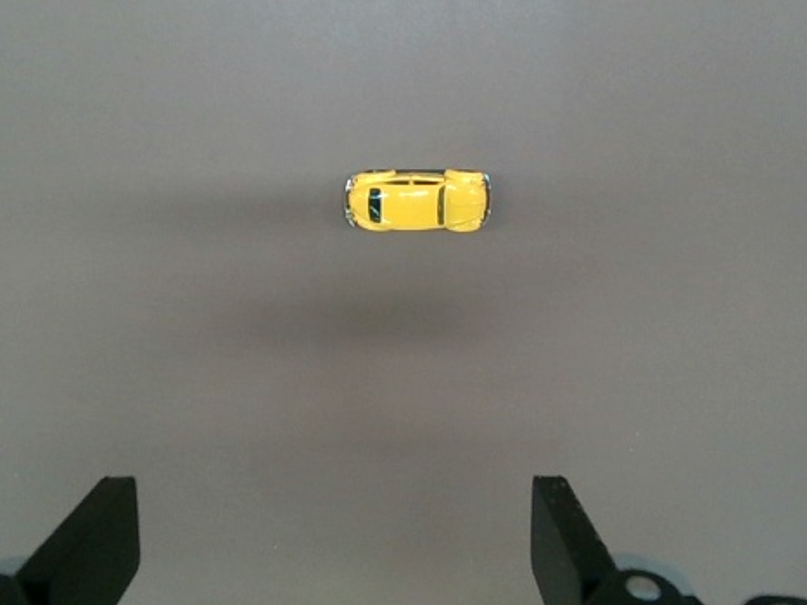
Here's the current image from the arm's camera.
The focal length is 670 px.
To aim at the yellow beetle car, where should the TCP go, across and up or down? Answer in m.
Move the gripper 0.015 m to the right and 0.061 m up.
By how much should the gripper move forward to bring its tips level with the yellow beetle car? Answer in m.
I'd say 0.339 m.
